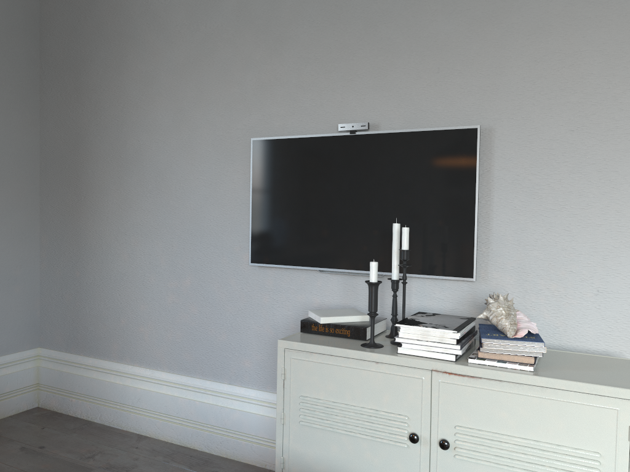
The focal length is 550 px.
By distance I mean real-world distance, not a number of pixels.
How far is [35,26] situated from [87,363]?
205 centimetres

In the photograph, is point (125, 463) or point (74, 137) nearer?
point (125, 463)

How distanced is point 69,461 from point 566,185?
2548 mm

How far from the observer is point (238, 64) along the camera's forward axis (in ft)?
8.75

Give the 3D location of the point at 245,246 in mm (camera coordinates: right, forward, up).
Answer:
(-343, 2676, -67)

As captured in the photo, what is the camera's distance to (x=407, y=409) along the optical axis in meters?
1.77

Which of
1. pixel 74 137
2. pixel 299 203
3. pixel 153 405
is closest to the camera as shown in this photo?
pixel 299 203

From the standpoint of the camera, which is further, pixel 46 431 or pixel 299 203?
pixel 46 431

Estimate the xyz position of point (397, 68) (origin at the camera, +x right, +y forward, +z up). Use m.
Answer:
(0.35, 2.30, 0.69)

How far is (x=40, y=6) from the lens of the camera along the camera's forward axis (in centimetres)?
332

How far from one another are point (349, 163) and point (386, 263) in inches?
18.1

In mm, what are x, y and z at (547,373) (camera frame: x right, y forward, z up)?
(691, 1622, -421)

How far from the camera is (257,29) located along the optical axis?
2615mm

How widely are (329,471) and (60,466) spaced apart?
1.45m

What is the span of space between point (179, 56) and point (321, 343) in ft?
5.70

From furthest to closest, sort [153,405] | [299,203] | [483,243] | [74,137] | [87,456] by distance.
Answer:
1. [74,137]
2. [153,405]
3. [87,456]
4. [299,203]
5. [483,243]

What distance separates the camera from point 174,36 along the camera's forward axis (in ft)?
9.35

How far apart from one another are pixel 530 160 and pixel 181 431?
7.03 feet

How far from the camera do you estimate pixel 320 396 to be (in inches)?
75.5

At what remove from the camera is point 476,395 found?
1.67 meters

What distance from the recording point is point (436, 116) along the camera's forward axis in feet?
7.31

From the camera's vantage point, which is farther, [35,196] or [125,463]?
[35,196]

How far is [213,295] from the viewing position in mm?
2772
